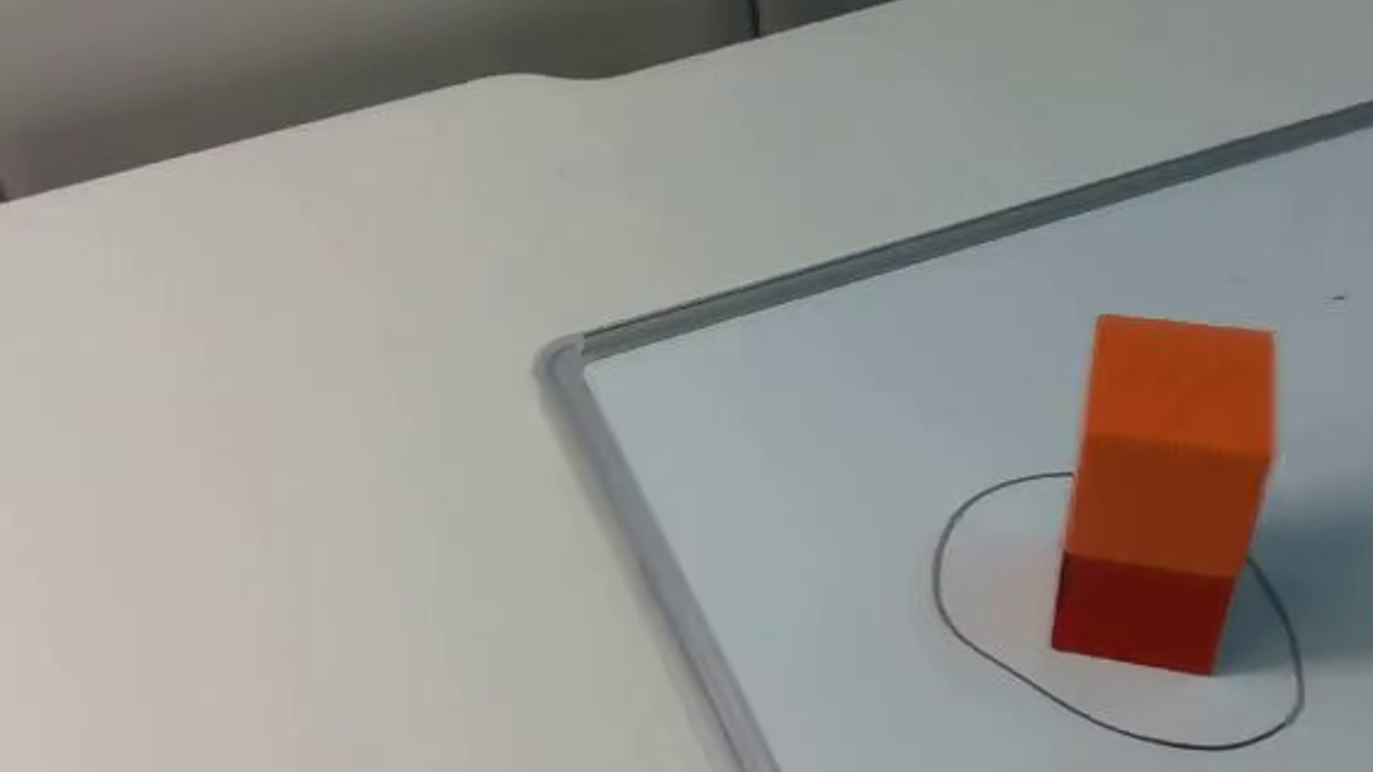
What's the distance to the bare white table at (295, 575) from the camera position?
About 523 mm.
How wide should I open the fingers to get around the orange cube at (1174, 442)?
About 50 mm.
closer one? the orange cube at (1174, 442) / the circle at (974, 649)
The orange cube.
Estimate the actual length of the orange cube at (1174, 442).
About 108 mm.
